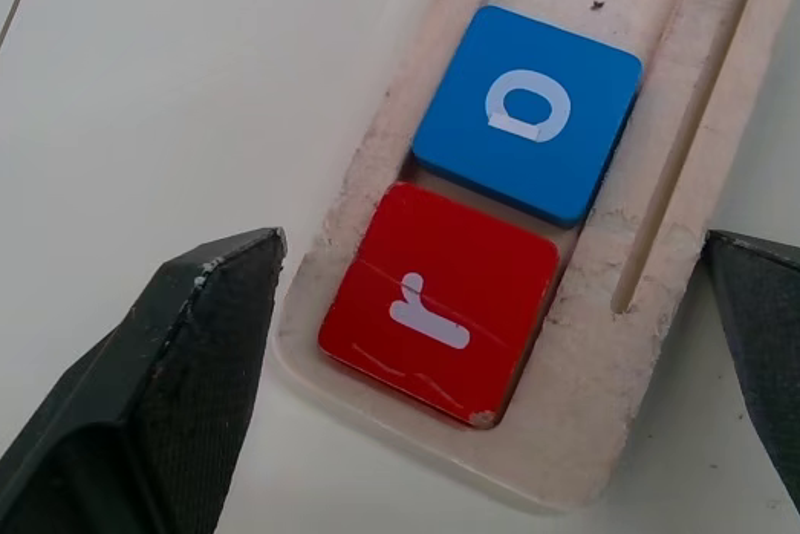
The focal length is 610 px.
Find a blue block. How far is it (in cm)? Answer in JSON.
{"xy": [528, 110], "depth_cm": 9.9}
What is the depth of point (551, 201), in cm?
9.5
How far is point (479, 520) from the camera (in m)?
0.097
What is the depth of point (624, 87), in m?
0.098
